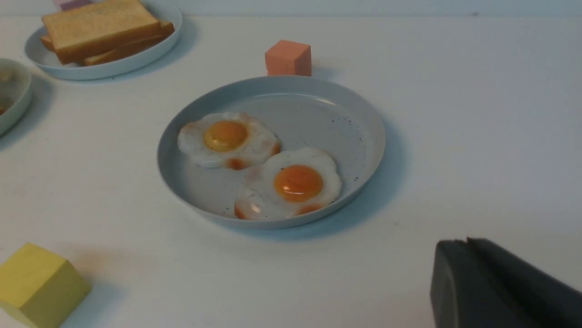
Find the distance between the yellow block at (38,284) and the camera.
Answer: 9.1 inches
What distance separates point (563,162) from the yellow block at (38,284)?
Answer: 14.4 inches
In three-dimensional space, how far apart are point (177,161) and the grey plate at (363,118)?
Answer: 6.4 inches
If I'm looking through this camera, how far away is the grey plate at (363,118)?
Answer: 14.3 inches
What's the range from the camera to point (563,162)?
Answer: 12.6 inches
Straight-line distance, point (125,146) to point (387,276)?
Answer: 10.0 inches
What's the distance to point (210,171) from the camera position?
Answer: 13.2 inches
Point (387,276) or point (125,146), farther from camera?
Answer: point (125,146)
